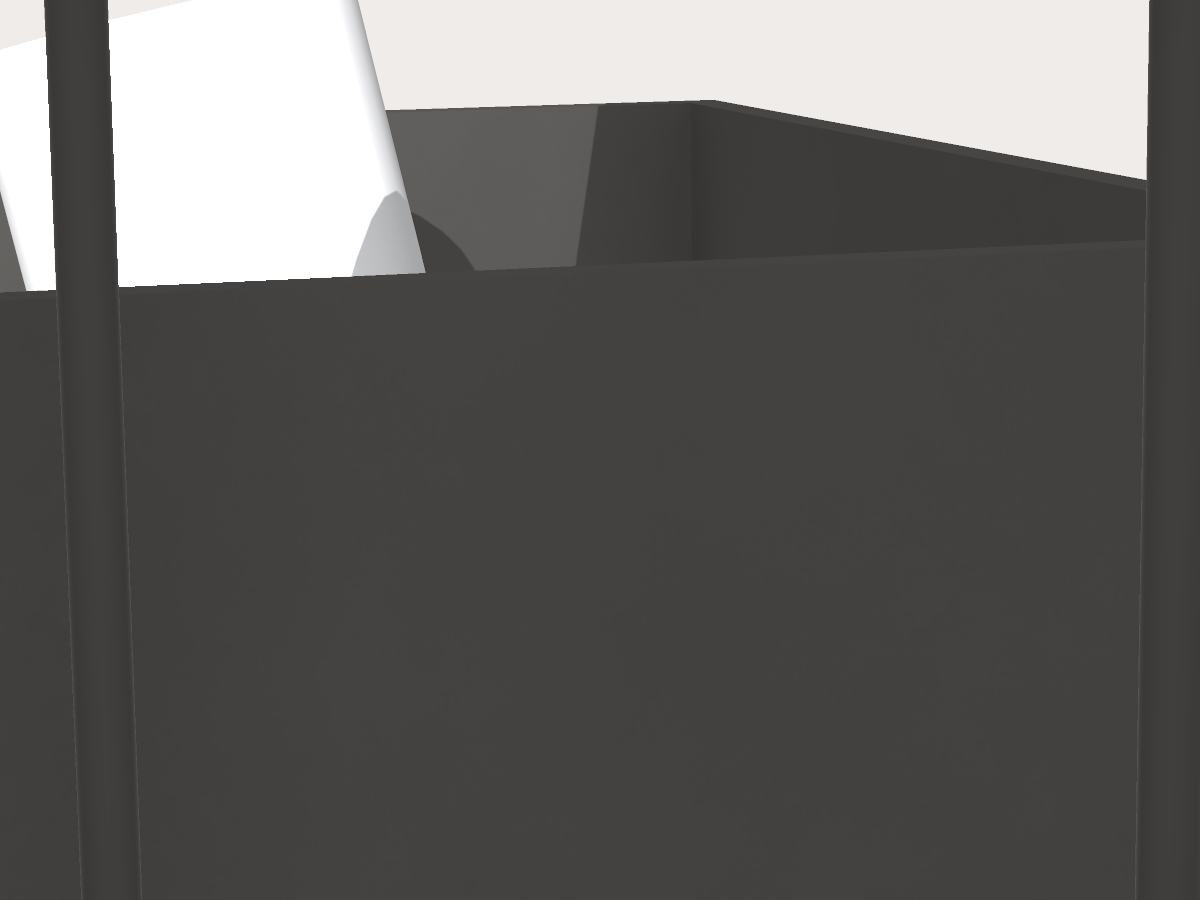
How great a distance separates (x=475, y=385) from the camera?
491 millimetres

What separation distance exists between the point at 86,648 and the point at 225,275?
24.7 cm

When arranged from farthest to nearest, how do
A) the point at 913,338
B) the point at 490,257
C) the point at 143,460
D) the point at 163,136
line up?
the point at 490,257, the point at 163,136, the point at 913,338, the point at 143,460

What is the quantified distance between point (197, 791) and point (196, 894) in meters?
0.016

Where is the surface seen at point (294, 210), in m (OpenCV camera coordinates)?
(-0.066, -0.052, 0.697)

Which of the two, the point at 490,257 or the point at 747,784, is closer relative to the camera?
the point at 747,784

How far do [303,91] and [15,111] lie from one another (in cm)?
6.3

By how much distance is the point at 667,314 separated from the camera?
0.498 meters

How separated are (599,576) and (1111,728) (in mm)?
92

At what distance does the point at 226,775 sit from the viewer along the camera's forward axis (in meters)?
0.490

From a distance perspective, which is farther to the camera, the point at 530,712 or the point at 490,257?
the point at 490,257

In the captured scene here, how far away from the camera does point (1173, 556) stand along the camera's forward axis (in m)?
0.411

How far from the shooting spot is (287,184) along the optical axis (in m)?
0.697

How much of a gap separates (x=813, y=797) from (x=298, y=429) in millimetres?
104

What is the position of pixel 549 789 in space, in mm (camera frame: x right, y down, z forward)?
(-8, 53, 505)

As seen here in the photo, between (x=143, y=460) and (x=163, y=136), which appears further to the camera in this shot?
(x=163, y=136)

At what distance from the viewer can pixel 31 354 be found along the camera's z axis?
0.471m

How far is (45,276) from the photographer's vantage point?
710mm

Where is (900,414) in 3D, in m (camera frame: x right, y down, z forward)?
(0.047, -0.006, 0.511)

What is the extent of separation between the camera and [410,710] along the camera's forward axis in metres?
0.496

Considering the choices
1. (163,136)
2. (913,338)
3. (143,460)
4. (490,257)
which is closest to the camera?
(143,460)

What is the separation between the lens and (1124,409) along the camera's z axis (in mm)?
522

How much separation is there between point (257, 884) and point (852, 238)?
1.039 ft
